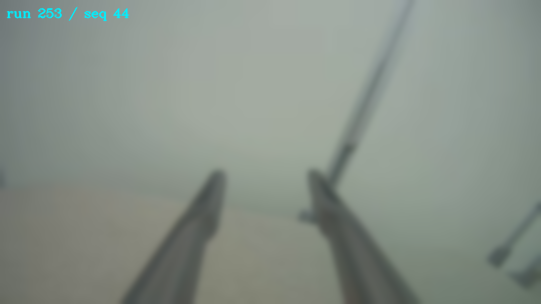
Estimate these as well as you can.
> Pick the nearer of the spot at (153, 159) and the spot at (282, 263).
The spot at (282, 263)
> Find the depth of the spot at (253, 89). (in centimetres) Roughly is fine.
Around 43 cm
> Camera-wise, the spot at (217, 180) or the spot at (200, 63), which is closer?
The spot at (217, 180)
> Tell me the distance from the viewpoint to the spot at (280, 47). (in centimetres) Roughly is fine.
Around 40 cm
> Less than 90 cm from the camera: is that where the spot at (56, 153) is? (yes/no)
Yes
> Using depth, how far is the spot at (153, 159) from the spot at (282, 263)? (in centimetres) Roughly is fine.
Around 37 cm
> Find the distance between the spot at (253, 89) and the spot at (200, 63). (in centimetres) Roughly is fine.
Around 11 cm
